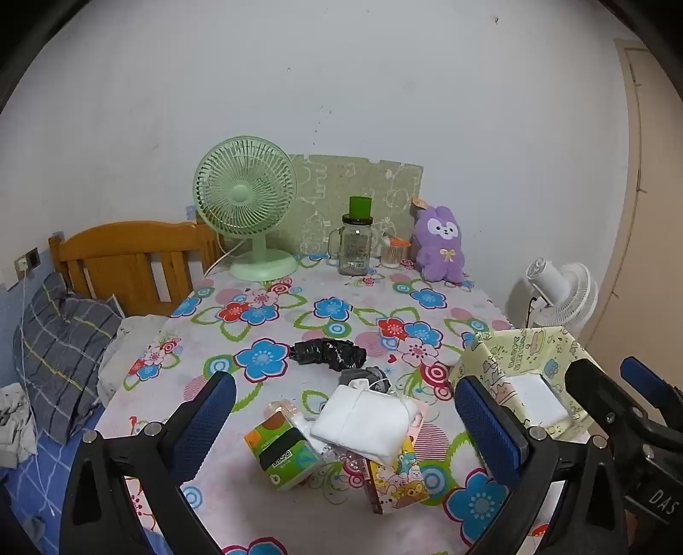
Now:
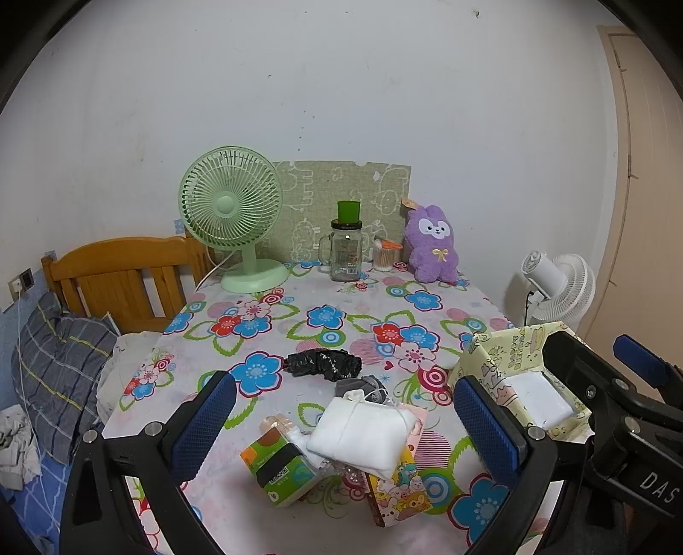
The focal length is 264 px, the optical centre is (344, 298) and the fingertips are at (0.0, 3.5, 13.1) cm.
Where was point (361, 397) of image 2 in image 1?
[366, 386]
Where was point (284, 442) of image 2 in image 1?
[288, 426]
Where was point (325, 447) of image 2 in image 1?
[329, 432]
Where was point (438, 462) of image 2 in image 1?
[436, 455]
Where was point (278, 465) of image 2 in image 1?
[281, 449]
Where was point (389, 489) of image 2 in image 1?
[388, 477]
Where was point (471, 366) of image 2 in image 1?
[472, 364]
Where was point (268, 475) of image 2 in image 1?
[271, 458]
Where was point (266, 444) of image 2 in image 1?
[270, 427]
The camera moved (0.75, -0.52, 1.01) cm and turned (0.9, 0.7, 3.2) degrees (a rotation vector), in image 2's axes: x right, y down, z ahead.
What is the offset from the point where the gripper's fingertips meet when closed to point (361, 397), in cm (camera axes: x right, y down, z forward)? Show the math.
Match in image 1: (366, 386)
Lens distortion: small
Without the rotation = (366, 386) rotated by (-0.9, -0.7, -3.2) degrees = (368, 389)
Disparity in y = 389 - 397 = -8 px, too small to triangulate
Estimated depth: about 25.4 cm
Right of the camera: about 1.8 cm
Down from the camera: about 10.1 cm
Offset = (right, down, depth) - fingertips = (1.8, 10.1, 25.4) - (0.0, 3.5, 13.1) = (1.8, 6.6, 12.3) cm
Would the fingertips close on that exact spot? no
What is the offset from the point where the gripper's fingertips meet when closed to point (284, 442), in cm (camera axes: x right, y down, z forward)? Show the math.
Match in image 1: (288, 426)
Lens distortion: too large to triangulate
Estimated depth: about 22.6 cm
Right of the camera: about -5.9 cm
Down from the camera: about 14.1 cm
Offset = (right, down, depth) - fingertips = (-5.9, 14.1, 22.6) - (0.0, 3.5, 13.1) = (-5.9, 10.6, 9.5) cm
Would the fingertips close on that exact spot? no
